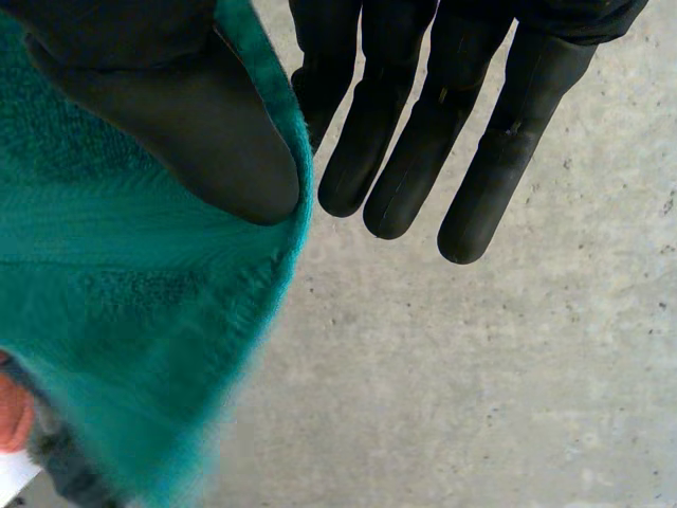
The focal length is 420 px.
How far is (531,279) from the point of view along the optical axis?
28.36 inches

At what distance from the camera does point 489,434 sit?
0.822 m

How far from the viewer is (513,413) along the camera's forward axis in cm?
80.1

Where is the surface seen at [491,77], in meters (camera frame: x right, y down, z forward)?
(0.239, -0.264, 0.633)

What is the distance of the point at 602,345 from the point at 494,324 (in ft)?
0.638

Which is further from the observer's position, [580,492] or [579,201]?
[580,492]

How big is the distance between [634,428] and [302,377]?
0.640 m

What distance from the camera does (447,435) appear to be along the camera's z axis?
0.833 metres

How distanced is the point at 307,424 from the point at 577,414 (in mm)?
528

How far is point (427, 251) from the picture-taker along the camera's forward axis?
2.387 feet

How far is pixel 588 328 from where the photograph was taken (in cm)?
73.4

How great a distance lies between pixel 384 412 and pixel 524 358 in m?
0.288

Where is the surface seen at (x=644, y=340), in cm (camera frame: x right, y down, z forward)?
(54.7, 15.8, 72.9)

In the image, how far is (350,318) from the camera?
0.783m

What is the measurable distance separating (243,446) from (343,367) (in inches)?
12.04

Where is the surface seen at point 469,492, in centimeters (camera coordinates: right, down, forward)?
(28.3, 50.9, 86.9)

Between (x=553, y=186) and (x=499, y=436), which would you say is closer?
(x=553, y=186)

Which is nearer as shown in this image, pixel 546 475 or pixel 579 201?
pixel 579 201

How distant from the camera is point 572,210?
0.678 m

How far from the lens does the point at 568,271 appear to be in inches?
27.91

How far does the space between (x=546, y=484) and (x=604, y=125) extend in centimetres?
69.9
